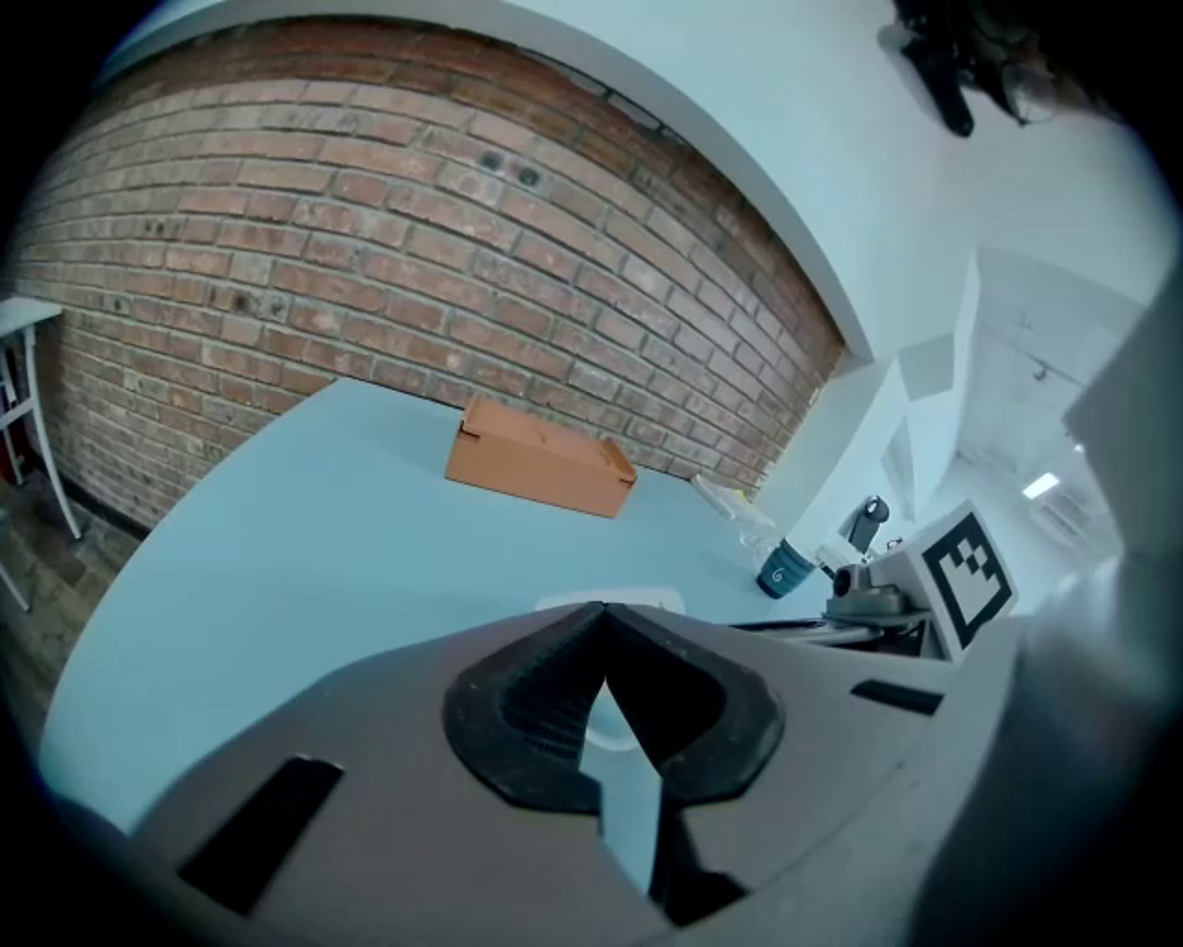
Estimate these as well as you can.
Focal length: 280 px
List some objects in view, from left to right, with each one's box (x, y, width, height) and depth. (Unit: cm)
1. brown cardboard box: [445, 398, 191, 120]; 30.3 cm
2. dark teal cup: [756, 540, 57, 59]; 38.4 cm

